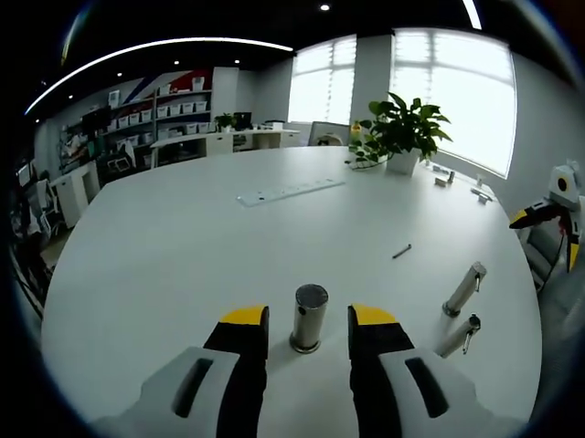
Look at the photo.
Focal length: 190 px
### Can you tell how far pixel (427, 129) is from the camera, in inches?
The camera is 24.4 in from pixel (427, 129).

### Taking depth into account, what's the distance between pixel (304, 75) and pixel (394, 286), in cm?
About 425.2 cm.

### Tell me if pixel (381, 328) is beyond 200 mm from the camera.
Nope.

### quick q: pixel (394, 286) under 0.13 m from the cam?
Nope.

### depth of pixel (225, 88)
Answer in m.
Pixel (225, 88) sits about 3.818 m away.

